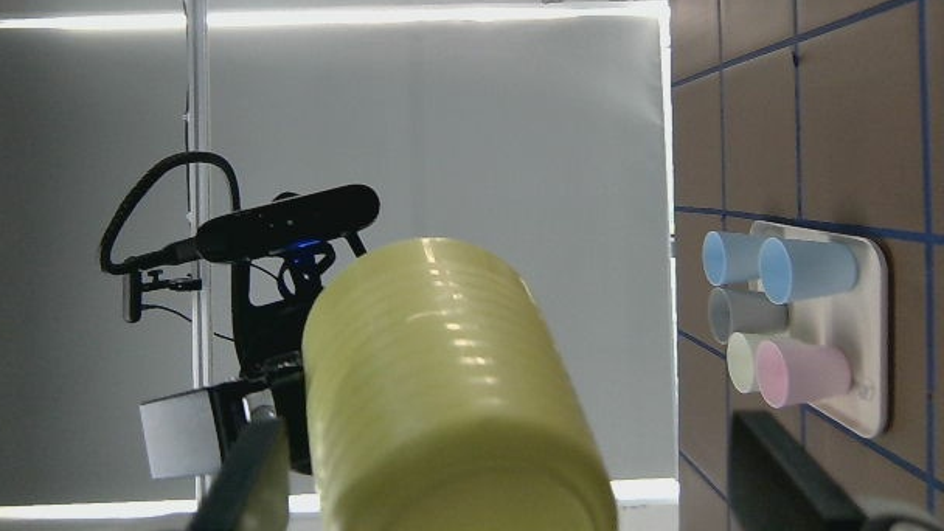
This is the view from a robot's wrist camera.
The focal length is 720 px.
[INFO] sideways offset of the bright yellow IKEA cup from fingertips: 1.2 cm left
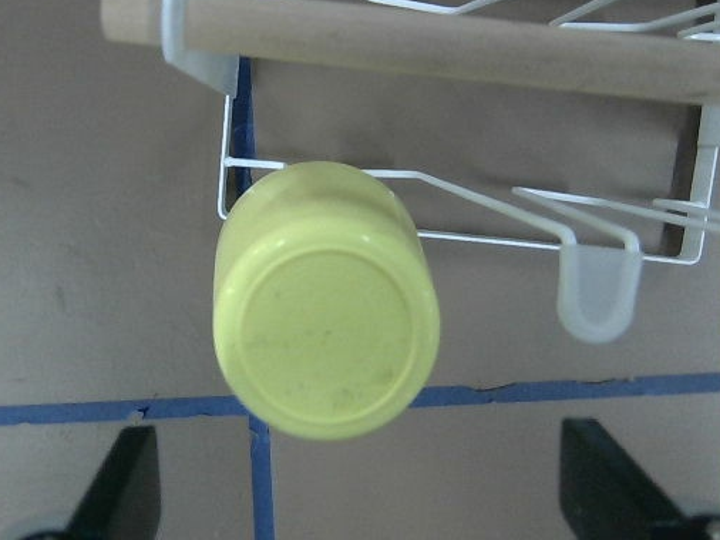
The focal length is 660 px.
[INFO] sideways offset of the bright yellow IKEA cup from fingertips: 0.7 cm left
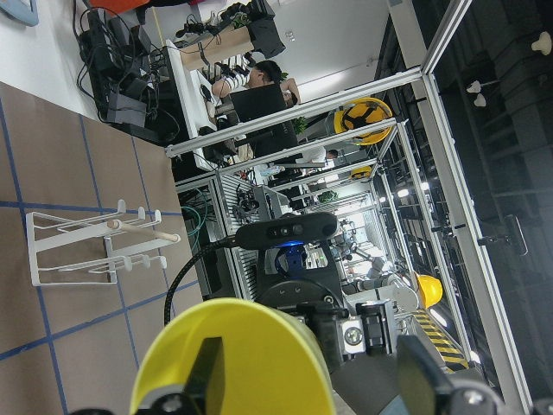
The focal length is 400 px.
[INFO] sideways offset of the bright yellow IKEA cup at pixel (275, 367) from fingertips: 1.4 cm left
